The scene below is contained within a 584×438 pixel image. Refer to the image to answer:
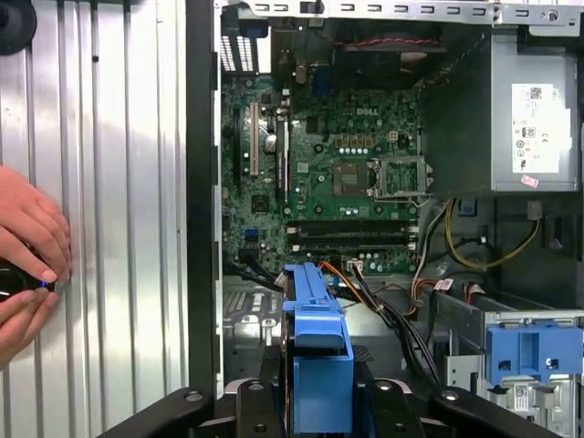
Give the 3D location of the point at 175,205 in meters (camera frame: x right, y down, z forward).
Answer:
(-0.144, -0.022, 0.457)

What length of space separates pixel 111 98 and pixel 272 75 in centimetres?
20.4

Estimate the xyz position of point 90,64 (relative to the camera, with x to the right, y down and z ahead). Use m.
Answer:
(-0.250, -0.199, 0.450)

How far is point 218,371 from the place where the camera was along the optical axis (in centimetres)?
29.3

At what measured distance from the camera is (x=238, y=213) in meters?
0.440

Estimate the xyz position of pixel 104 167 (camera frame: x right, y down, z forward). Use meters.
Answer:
(-0.233, -0.070, 0.452)

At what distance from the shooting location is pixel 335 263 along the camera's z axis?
435mm

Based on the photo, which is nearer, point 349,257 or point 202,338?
point 202,338

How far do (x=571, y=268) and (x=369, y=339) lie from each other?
0.237 metres

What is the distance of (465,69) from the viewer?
35.1cm

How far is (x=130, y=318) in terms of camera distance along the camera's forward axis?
45.6cm

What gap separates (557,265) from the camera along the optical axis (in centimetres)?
34.8

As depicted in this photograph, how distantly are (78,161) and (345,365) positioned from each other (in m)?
0.449

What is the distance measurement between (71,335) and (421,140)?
1.655 feet

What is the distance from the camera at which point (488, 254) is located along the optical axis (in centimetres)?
46.6

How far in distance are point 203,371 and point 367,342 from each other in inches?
9.93

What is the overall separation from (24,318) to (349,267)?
36.7 centimetres

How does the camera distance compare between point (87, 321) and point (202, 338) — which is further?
point (87, 321)

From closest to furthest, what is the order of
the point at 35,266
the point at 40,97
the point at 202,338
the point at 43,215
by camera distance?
the point at 202,338
the point at 35,266
the point at 43,215
the point at 40,97

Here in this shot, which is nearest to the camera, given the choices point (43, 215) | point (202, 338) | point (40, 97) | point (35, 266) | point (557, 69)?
point (202, 338)

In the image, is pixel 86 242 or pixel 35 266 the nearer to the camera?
pixel 35 266

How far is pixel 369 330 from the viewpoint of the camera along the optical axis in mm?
470

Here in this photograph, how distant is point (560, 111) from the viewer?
31.4 cm
